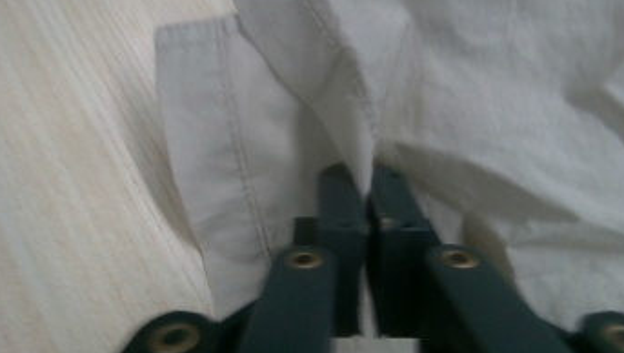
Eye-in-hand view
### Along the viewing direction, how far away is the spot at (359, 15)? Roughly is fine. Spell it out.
nine centimetres

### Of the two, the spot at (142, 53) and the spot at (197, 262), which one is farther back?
the spot at (142, 53)

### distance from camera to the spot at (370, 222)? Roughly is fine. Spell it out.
eight centimetres

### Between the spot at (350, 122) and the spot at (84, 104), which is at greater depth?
the spot at (84, 104)

